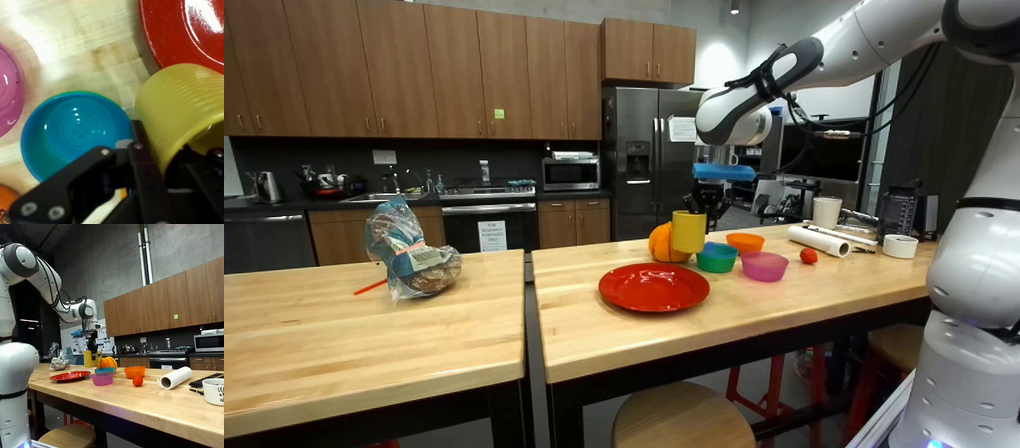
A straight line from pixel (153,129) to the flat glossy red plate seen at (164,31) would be 0.144 m long.
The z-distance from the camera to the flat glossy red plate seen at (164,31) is 0.242 m.
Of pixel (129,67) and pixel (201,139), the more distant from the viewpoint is pixel (129,67).
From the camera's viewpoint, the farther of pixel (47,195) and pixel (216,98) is pixel (216,98).
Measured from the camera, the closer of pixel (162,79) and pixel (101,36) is pixel (162,79).
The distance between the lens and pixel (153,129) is 0.138 m.
